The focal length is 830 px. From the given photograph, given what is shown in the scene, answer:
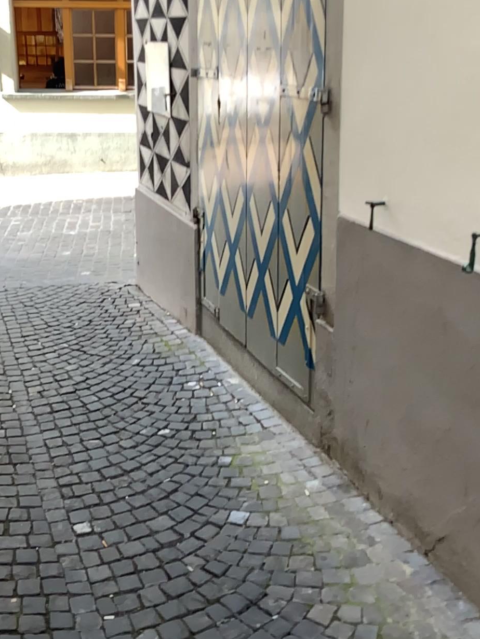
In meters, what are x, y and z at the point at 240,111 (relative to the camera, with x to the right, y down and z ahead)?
(0.00, -0.95, 3.79)

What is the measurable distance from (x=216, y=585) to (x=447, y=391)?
93 centimetres

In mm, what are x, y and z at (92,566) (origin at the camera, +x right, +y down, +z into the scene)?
(-480, 805, 2671)

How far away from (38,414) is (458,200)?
7.52 feet

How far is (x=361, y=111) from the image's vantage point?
278cm

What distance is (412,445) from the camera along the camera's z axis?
2.69m

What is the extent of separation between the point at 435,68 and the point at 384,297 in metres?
0.76

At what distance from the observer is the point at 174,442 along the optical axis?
3.58 meters

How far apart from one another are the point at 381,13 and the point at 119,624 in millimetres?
1998

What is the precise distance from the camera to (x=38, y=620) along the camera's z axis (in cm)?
238

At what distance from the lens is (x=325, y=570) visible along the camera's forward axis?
8.68 feet

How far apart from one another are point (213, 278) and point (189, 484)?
1471mm

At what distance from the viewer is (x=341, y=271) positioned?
3.05 meters

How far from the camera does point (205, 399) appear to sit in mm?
4014

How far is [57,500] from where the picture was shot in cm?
308

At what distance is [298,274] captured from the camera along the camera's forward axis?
3.38 m

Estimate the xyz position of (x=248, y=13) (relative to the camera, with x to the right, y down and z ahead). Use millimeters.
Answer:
(35, -1322, 3581)
